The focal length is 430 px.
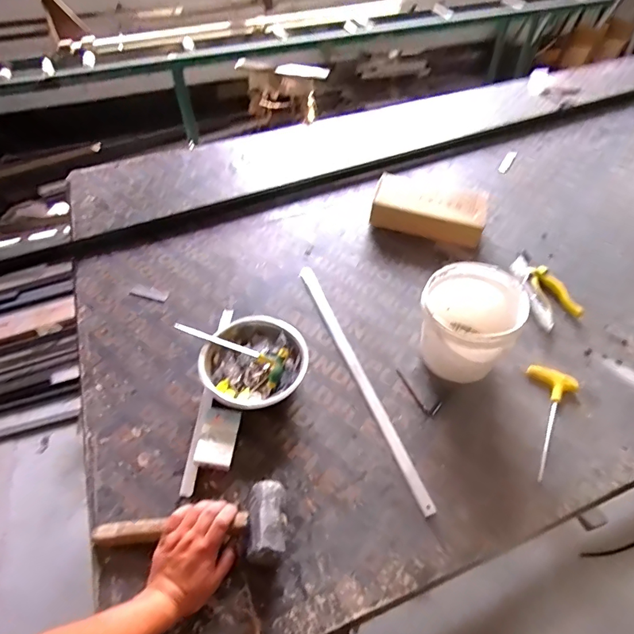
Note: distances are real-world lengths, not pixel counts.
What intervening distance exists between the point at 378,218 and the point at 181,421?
620 millimetres

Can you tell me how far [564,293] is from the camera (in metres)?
0.883

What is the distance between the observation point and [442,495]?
0.659m

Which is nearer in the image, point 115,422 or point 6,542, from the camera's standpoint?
point 115,422

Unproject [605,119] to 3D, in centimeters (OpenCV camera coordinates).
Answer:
(92.2, -63.0, 138.4)

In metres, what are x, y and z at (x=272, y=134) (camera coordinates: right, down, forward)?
(-0.133, -0.546, 1.296)

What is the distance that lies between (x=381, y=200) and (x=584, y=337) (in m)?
0.500

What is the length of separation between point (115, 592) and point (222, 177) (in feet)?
3.132

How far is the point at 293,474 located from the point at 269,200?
688mm

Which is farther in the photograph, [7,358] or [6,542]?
[7,358]

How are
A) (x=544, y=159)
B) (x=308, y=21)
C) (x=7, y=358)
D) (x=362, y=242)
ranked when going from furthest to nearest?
(x=308, y=21), (x=7, y=358), (x=544, y=159), (x=362, y=242)

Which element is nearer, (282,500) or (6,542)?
(282,500)

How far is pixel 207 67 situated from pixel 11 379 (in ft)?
5.428

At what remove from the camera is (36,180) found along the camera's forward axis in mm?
2373

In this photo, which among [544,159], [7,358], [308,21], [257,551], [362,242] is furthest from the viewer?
[308,21]

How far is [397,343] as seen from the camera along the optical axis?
2.740 feet

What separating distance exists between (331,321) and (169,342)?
0.315m

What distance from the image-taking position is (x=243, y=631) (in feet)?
1.786

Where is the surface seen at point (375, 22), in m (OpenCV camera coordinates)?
(0.297, -1.501, 2.203)

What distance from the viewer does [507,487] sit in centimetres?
66.3

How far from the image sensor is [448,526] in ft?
2.055

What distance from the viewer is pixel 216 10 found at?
7.490ft

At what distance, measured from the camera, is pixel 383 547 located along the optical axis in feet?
1.986
